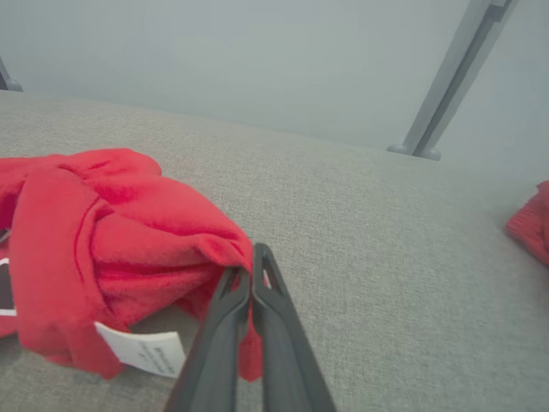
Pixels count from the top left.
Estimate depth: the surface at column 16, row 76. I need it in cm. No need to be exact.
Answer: 66
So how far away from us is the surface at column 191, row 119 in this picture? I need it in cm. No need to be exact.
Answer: 34
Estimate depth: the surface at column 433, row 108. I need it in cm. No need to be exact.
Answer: 58
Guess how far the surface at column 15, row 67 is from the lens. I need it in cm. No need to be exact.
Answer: 64
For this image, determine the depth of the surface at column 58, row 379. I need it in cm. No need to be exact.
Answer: 11
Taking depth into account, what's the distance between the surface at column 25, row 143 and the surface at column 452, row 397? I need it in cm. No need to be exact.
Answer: 37
